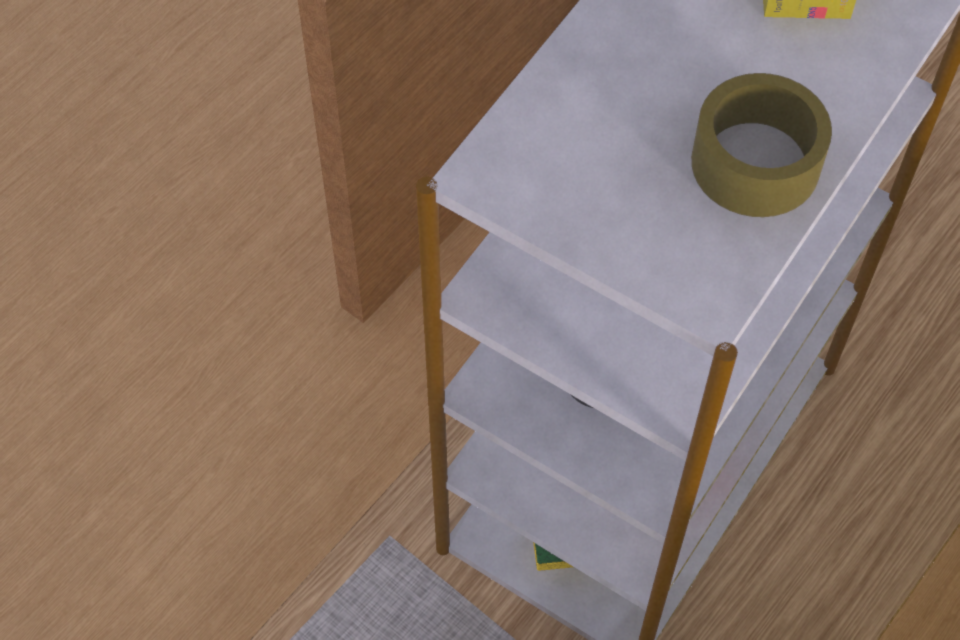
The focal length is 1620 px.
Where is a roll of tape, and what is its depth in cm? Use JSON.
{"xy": [776, 112], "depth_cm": 123.0}
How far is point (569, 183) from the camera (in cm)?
121.9
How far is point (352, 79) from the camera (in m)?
2.441
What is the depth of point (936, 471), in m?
1.893
